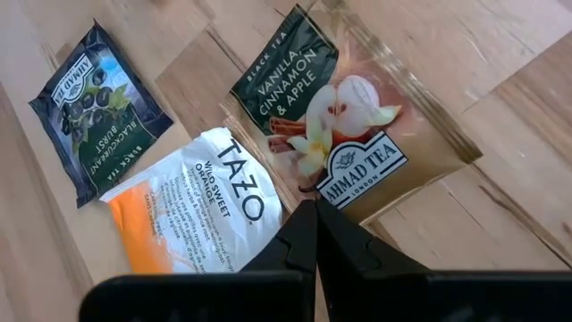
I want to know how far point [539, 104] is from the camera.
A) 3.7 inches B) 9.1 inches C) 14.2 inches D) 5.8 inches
A
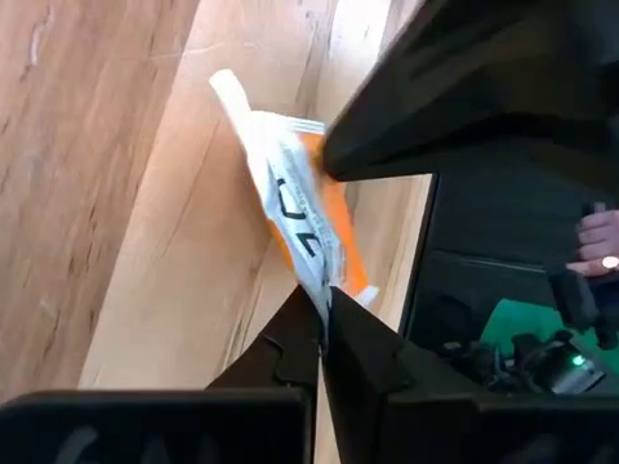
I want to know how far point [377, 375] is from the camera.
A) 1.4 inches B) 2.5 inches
B
